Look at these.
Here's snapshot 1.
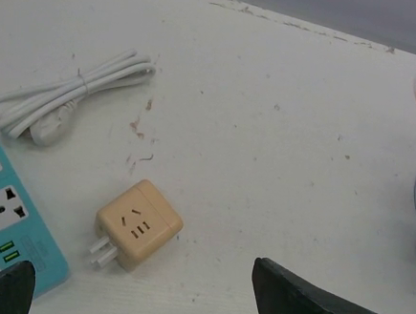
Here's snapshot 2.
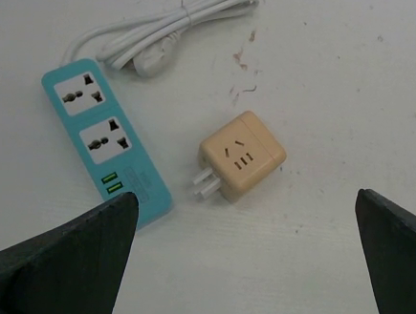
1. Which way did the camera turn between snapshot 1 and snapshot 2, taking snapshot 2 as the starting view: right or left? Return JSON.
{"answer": "right"}
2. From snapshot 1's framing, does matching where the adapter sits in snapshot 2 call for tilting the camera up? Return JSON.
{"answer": "no"}
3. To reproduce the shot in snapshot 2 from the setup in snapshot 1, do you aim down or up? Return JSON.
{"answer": "down"}
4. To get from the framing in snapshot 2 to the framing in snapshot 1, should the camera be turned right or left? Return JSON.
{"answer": "right"}
